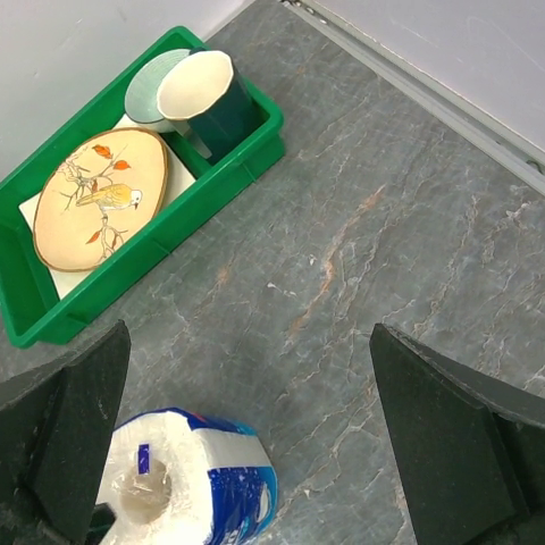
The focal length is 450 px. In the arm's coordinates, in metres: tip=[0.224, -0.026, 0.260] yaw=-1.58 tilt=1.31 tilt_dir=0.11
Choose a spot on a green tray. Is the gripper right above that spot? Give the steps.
Green tray: pixel (240, 170)
Spot straight below the gripper: (374, 414)
Error right in the image ≈ -0.105 m
Error up in the image ≈ 0.245 m
Image right, in the arm's axes = (cos(yaw), sin(yaw)) = (cos(-1.58), sin(-1.58)) = (-0.009, -1.000)
Image up, in the arm's axes = (-sin(yaw), cos(yaw)) = (1.000, -0.009)
Move = error right × image right + error up × image up = -0.105 × (-0.009, -1.000) + 0.245 × (1.000, -0.009) = (0.246, 0.103) m
New position = tip + move = (0.224, -0.026) + (0.246, 0.103) = (0.470, 0.077) m
Length of the move = √(0.246² + 0.103²) = 0.267 m
Lined up (within 0.02 m)? 0.267 ≥ 0.02, so no
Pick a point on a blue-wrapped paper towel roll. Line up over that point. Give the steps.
Blue-wrapped paper towel roll: pixel (190, 479)
Spot straight below the gripper: (374, 414)
Error right in the image ≈ -0.104 m
Error up in the image ≈ -0.047 m
Image right, in the arm's axes = (cos(yaw), sin(yaw)) = (cos(-1.58), sin(-1.58)) = (-0.009, -1.000)
Image up, in the arm's axes = (-sin(yaw), cos(yaw)) = (1.000, -0.009)
Move = error right × image right + error up × image up = -0.104 × (-0.009, -1.000) + (-0.047) × (1.000, -0.009) = (-0.046, 0.104) m
New position = tip + move = (0.224, -0.026) + (-0.046, 0.104) = (0.178, 0.078) m
Length of the move = √((-0.046)² + 0.104²) = 0.114 m
Lined up before the move (within 0.02 m)? 0.114 ≥ 0.02, so no
